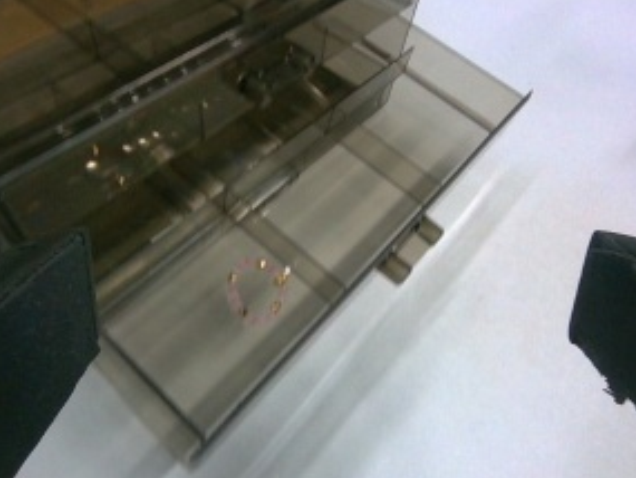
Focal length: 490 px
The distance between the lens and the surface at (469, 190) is 28.7 cm.
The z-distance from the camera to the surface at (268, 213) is 25.6 cm.
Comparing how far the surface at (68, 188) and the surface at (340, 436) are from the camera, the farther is the surface at (340, 436).
